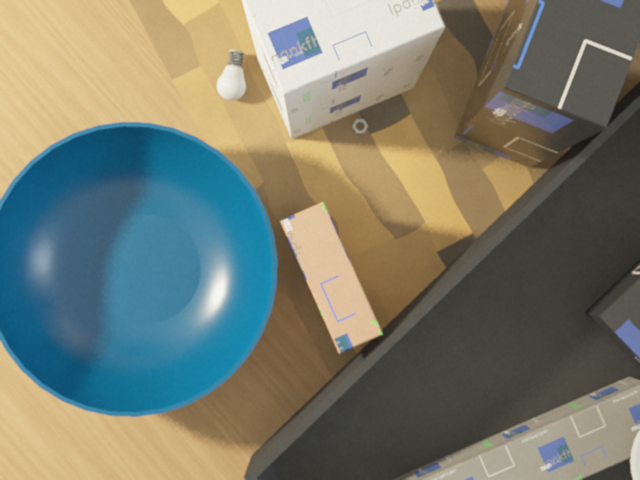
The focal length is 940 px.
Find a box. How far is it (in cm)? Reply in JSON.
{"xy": [340, 53], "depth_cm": 51.8}
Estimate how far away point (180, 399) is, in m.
0.625
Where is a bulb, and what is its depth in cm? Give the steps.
Position in the image: (232, 77)
Opposite edges: (231, 50), (231, 99)
Apparent span = 99 − 50 = 49 px
Actual span ≈ 3.6 cm
Distance from the camera = focal length × actual span / apparent span = 940 × 3.6 / 49 = 69.1 cm
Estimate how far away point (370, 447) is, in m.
0.677
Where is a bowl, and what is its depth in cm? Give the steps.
Position in the image: (133, 269)
Opposite edges: (138, 122), (138, 416)
Apparent span = 416 − 122 = 294 px
Actual span ≈ 19.3 cm
Distance from the camera = focal length × actual span / apparent span = 940 × 19.3 / 294 = 61.7 cm
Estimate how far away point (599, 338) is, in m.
0.680
